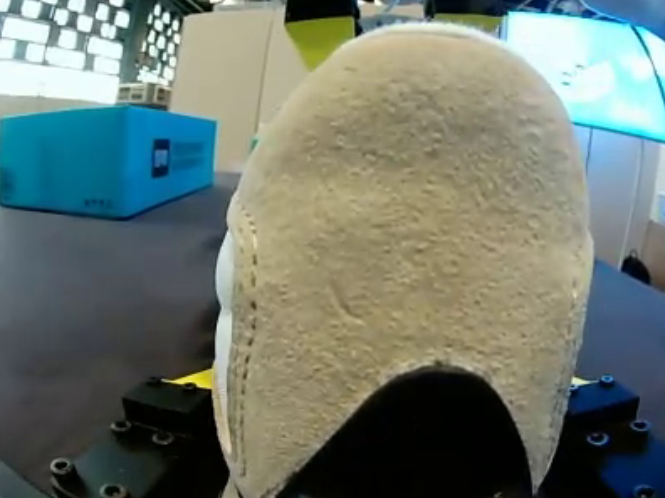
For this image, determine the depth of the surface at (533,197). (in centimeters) Approximately 5.6 cm
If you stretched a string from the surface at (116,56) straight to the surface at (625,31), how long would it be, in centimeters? Approximately 687.6 cm
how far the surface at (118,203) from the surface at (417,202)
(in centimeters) Approximately 43.7 cm
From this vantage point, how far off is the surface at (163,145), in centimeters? Approximately 47.4 cm
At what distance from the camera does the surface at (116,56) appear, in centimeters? Approximately 473.6 cm
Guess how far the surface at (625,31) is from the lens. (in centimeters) Approximately 109.3 cm
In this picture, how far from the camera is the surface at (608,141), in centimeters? Approximately 183.3 cm
